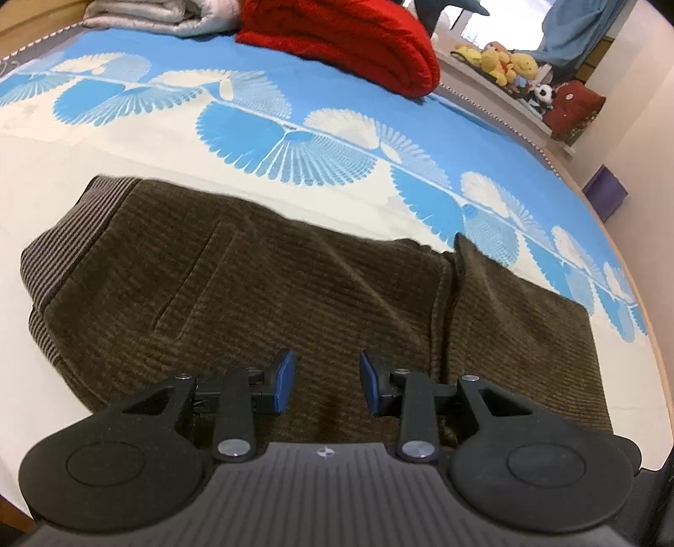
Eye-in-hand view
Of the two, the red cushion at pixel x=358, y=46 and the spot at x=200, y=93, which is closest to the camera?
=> the spot at x=200, y=93
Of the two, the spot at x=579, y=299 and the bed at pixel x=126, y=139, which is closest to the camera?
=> the bed at pixel x=126, y=139
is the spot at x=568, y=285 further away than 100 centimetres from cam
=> no
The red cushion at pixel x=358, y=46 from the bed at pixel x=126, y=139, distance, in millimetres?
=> about 655 millimetres
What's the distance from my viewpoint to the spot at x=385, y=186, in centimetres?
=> about 42.5 centimetres
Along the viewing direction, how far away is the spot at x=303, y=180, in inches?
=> about 14.5 inches
